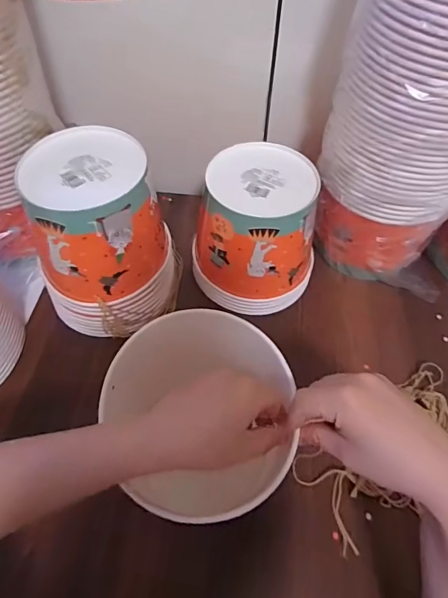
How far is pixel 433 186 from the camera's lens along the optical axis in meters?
0.41

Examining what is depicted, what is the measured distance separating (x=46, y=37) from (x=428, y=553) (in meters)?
0.63

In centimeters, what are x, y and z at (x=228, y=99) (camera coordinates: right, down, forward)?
(0.7, -32.2, 61.7)

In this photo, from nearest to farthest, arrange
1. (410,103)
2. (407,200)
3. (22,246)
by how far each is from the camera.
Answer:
(410,103) → (407,200) → (22,246)

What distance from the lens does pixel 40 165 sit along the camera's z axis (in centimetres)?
39.4

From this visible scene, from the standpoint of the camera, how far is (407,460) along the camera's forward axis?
0.29 metres

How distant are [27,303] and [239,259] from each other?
302 millimetres

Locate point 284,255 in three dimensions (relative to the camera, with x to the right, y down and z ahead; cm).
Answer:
(6.8, -5.4, 47.4)

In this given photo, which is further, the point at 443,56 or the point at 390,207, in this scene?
the point at 390,207

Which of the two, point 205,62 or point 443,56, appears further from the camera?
point 205,62

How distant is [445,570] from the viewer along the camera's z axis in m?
0.30

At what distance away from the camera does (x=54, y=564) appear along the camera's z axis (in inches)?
16.09

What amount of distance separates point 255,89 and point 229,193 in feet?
0.90

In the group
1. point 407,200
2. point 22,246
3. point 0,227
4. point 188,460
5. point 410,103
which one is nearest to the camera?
point 188,460

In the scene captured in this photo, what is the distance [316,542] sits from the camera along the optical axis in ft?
1.42

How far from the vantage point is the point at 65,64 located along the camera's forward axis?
50.5cm

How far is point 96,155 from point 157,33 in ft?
0.84

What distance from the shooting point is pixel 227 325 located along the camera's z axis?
41.4cm

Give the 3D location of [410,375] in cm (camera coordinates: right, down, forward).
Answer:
(21.8, 8.2, 51.6)

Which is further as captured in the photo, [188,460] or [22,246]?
[22,246]

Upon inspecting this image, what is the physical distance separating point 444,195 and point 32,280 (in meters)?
0.52

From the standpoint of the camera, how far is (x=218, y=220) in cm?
44.9

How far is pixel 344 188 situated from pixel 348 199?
14 mm
